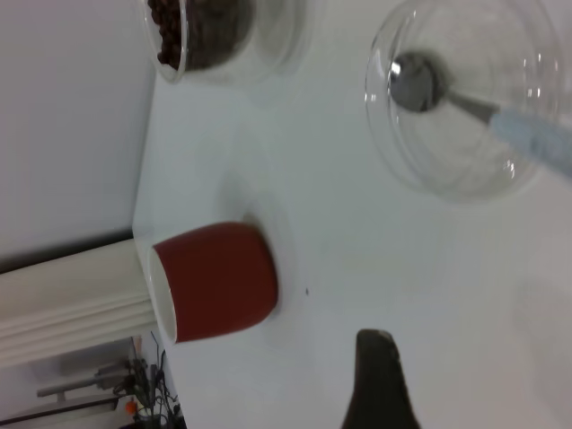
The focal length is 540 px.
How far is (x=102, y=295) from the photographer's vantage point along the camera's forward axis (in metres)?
1.015

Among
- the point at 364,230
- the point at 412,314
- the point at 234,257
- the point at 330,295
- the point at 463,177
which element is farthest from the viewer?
the point at 234,257

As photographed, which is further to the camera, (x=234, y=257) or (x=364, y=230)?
(x=234, y=257)

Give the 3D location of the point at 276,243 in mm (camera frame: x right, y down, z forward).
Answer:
(-8, 23, 435)

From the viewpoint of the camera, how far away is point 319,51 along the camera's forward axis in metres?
0.323

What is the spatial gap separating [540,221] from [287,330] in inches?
10.89

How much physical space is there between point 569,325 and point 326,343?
0.683 feet

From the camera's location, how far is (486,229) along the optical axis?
0.762 ft

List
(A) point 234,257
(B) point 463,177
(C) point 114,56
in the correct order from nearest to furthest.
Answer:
(B) point 463,177 → (A) point 234,257 → (C) point 114,56

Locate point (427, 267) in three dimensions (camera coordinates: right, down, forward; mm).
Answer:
(70, 26, 272)

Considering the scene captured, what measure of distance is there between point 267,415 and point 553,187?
16.55 inches

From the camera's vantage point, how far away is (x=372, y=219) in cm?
30.7

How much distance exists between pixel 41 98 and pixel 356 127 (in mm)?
484

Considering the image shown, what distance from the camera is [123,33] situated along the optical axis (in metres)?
0.596

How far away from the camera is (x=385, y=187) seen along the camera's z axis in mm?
290

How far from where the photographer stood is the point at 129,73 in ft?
2.156

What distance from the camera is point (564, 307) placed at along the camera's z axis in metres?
0.205

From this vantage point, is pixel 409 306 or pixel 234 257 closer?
pixel 409 306

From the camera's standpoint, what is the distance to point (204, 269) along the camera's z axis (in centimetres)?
41.5

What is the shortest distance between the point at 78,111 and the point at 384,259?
52.6 centimetres

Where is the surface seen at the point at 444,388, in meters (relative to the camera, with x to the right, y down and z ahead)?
(0.080, 0.088, 0.279)

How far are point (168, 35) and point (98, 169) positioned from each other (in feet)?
1.800
